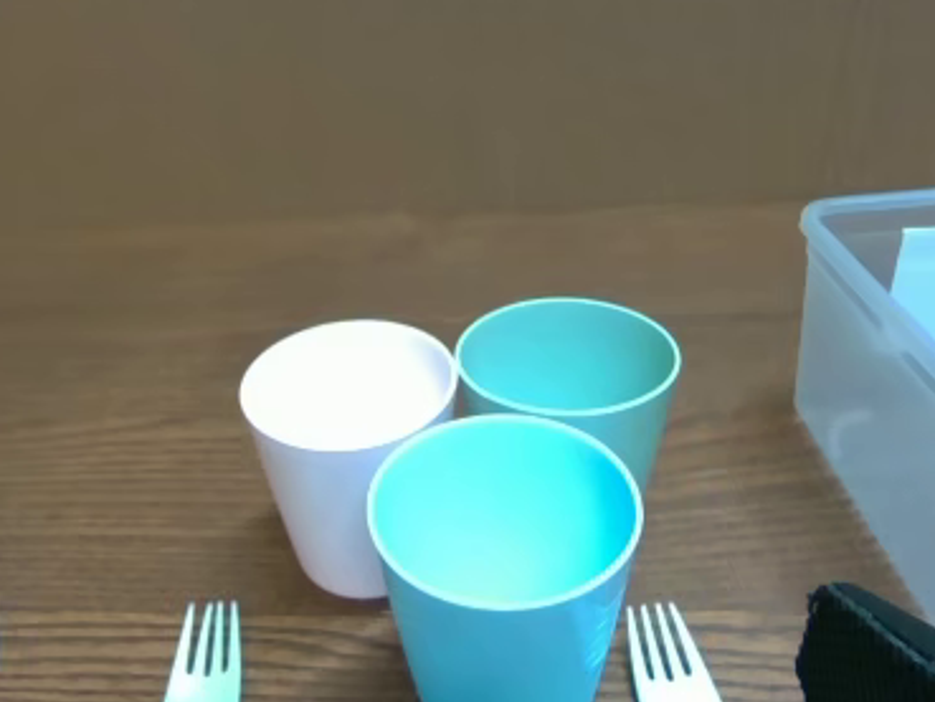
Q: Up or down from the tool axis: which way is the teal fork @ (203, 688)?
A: It's down in the gripper's frame.
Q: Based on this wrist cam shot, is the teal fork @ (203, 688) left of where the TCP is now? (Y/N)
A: Y
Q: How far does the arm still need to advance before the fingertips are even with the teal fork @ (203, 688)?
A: 12.1 centimetres from the fingertips.
